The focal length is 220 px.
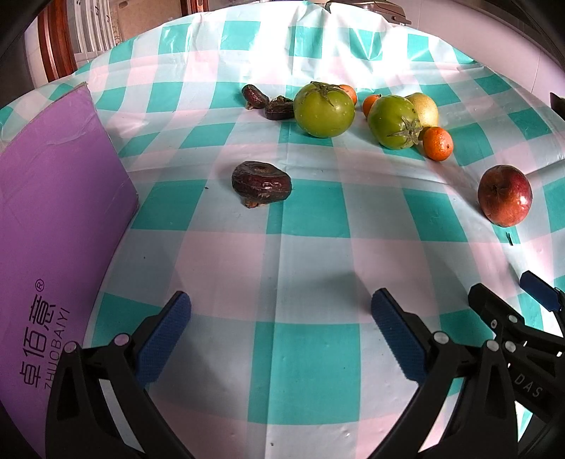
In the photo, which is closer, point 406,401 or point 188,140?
point 406,401

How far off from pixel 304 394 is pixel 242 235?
0.338 feet

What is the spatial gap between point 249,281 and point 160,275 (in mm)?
60

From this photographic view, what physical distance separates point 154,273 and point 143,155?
0.17 meters

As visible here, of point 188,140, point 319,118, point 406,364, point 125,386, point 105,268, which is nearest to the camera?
point 125,386

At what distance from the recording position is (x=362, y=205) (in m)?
0.16

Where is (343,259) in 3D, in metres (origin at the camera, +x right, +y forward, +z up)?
(0.038, 0.131, -0.016)

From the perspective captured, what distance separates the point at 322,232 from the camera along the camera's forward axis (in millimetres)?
143

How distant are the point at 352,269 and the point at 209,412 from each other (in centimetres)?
11.6

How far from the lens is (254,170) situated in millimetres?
142

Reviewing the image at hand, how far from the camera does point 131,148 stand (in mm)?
229

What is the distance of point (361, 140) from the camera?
0.22 m

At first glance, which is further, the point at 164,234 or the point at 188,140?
the point at 188,140

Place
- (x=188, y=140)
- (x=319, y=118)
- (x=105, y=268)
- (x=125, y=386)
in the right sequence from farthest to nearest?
(x=188, y=140)
(x=319, y=118)
(x=105, y=268)
(x=125, y=386)

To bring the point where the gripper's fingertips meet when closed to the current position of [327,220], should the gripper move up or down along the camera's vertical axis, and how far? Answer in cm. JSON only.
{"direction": "up", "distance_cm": 4.3}

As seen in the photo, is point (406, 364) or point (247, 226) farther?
point (247, 226)

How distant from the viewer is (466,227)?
0.471ft

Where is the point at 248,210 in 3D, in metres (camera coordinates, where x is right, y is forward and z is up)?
(-0.023, 0.155, 0.016)

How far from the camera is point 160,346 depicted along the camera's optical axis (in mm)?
71

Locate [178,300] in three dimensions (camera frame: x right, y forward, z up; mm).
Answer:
(-50, 95, -33)

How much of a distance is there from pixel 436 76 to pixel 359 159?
0.864 feet

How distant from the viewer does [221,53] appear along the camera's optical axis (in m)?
0.24

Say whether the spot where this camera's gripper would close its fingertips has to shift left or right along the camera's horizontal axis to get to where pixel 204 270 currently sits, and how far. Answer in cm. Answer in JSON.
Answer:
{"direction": "left", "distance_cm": 4.7}

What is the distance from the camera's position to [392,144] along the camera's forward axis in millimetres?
191

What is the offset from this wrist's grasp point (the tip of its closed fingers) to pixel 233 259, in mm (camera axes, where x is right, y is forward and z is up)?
(-29, 1, 18)

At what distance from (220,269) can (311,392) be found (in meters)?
0.09

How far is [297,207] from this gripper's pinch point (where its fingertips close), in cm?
6.0
